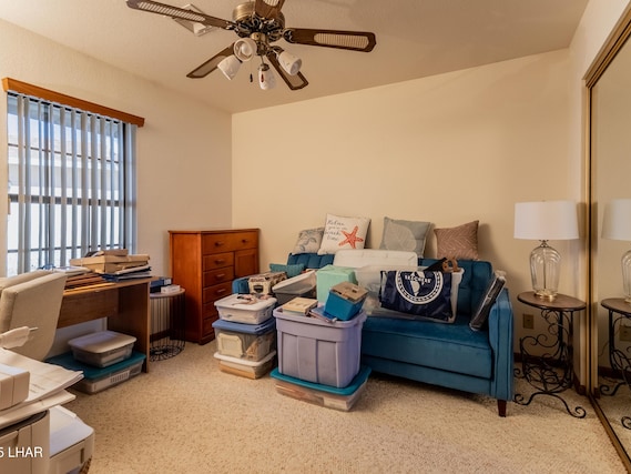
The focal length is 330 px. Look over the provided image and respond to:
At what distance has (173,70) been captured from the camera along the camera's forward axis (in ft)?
9.43

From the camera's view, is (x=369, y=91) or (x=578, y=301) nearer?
(x=578, y=301)

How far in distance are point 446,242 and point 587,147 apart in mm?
1129

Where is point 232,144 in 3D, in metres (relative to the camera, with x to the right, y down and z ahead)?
(-1.04, -1.16, 4.11)

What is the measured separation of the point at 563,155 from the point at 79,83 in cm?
388

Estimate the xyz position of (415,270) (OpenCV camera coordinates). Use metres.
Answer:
(0.74, 0.25, 2.42)

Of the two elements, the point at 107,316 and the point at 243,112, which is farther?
the point at 243,112

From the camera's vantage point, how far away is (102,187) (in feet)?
9.05

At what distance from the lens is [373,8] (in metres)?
2.06

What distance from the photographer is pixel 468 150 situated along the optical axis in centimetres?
290

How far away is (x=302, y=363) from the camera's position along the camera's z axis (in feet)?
6.85

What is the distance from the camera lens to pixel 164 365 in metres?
2.66

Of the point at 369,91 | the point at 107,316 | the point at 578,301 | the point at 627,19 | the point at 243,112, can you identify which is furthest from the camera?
the point at 243,112

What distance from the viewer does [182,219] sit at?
347cm

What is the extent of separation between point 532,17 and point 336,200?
211cm

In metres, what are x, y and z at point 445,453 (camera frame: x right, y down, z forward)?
(0.65, 1.09, 1.64)

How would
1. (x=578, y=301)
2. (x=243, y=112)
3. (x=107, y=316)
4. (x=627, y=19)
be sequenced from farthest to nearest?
(x=243, y=112) → (x=107, y=316) → (x=578, y=301) → (x=627, y=19)

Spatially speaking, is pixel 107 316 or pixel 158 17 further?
pixel 107 316

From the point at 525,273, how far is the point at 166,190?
3.40 metres

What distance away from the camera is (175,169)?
337 cm

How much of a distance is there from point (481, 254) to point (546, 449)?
154 centimetres

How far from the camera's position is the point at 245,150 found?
4.03 metres

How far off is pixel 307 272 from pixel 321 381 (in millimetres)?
1001
